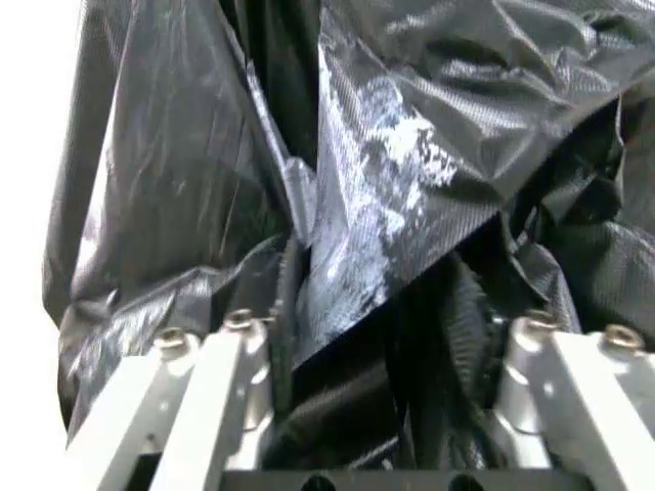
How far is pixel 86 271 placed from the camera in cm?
12.5

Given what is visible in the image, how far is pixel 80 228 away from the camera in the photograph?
13.2cm

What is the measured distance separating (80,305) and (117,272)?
0.019m

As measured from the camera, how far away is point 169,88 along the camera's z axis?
11.8cm

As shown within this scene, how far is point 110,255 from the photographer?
122 millimetres

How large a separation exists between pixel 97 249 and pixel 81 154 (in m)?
0.029

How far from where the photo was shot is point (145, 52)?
4.61 inches

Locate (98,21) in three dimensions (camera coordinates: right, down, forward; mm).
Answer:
(-81, -61, 119)

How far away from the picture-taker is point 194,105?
4.67 inches

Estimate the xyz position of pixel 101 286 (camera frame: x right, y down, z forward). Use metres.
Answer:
(-0.084, 0.011, 0.124)

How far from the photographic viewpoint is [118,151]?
4.71 inches

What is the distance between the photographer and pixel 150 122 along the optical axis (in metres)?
0.119

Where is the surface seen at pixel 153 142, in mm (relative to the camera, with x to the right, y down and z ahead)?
(-62, -28, 119)

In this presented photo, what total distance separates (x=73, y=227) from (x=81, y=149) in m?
0.024

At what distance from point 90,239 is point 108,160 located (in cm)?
2.4

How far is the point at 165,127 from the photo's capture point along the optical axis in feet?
0.390
